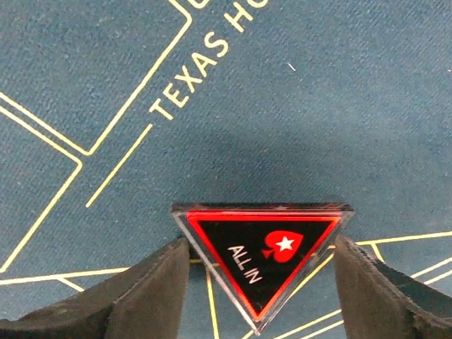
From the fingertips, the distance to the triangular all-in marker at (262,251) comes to 7 mm.
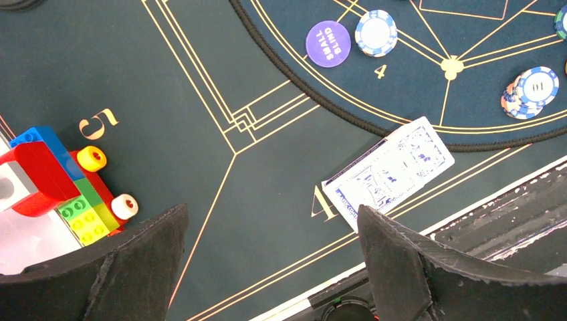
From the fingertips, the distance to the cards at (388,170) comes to 198 mm.
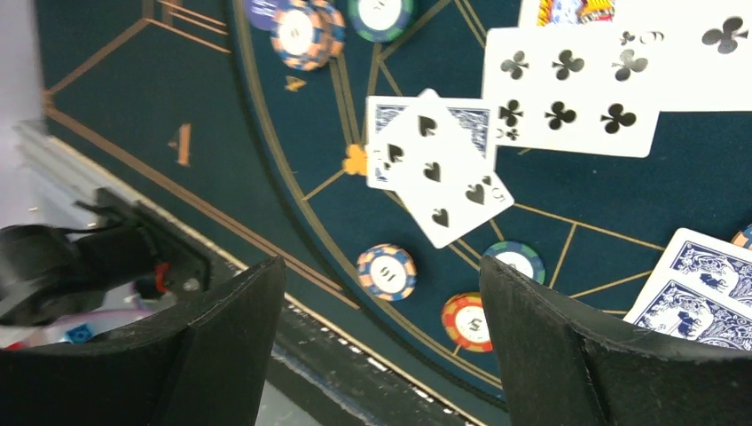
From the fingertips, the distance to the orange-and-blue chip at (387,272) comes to 123 mm.
